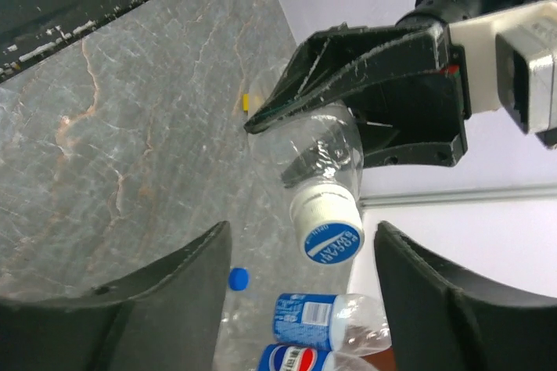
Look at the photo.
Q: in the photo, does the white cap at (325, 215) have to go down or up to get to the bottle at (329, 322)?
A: down
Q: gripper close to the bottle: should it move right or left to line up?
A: right
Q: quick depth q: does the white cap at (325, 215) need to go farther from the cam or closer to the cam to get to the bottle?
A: farther
